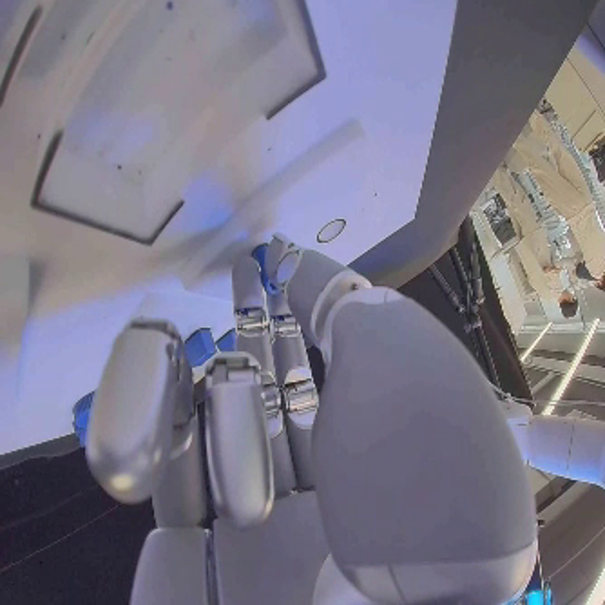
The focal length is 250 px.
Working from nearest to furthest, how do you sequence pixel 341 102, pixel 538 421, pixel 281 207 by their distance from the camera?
pixel 341 102
pixel 281 207
pixel 538 421

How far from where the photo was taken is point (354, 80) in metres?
0.079

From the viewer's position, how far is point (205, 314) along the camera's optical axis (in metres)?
0.168

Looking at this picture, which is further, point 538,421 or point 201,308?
point 538,421

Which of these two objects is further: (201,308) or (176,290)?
(201,308)

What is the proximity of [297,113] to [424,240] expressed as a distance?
0.329 metres

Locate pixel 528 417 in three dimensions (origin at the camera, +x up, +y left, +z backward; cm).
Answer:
(-16.3, -42.1, -30.8)

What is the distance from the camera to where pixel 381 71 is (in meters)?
0.078

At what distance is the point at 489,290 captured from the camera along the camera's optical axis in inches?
48.77

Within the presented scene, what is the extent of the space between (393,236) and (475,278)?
510mm

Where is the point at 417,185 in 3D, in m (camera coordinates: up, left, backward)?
(0.079, -0.090, -0.177)

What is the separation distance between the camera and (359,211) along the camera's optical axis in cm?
16.8

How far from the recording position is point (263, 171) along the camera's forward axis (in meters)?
0.096

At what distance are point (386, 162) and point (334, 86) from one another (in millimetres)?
67

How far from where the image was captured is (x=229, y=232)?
0.117 meters

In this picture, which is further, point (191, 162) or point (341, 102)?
point (341, 102)

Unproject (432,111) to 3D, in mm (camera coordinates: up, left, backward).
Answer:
(87, -66, -108)

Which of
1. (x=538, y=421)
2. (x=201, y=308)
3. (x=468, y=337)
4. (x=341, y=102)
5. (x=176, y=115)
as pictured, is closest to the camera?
(x=176, y=115)

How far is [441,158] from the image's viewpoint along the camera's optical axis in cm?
15.6

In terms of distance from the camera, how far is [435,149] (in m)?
0.142

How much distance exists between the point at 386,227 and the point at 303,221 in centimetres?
11.5

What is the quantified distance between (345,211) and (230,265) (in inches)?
3.05

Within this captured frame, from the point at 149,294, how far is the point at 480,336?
749mm
